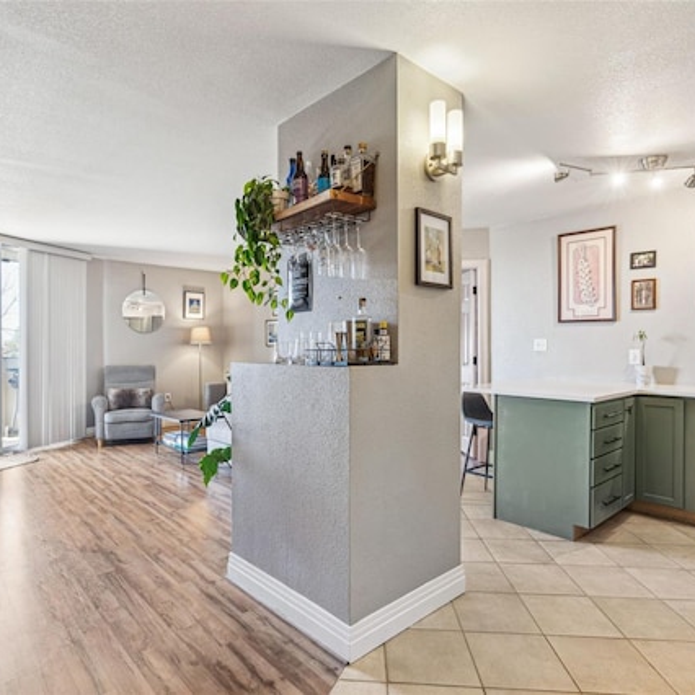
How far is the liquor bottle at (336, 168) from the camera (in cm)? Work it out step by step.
Endpoints: (335, 153), (335, 188)
Real size ~ 15.3 cm
Apparent size = 188 - 153 = 35 px
Focal length ~ 480 px
Depth = focal length * real size / apparent size = 480 * 15.3 / 35 = 209.8 cm
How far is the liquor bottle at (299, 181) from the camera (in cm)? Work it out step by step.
Endpoints: (297, 152), (301, 201)
Real size ~ 23.6 cm
Apparent size = sqrt((301 - 297)**2 + (201 - 152)**2) = 49 px
Depth = focal length * real size / apparent size = 480 * 23.6 / 49 = 231.2 cm
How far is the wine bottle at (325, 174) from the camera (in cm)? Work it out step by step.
Endpoints: (324, 150), (324, 191)
Real size ~ 18.9 cm
Apparent size = 191 - 150 = 41 px
Depth = focal length * real size / apparent size = 480 * 18.9 / 41 = 221.3 cm
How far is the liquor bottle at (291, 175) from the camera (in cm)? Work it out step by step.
Endpoints: (293, 157), (288, 190)
Real size ~ 16.6 cm
Apparent size = sqrt((293 - 288)**2 + (190 - 157)**2) = 33 px
Depth = focal length * real size / apparent size = 480 * 16.6 / 33 = 241.5 cm
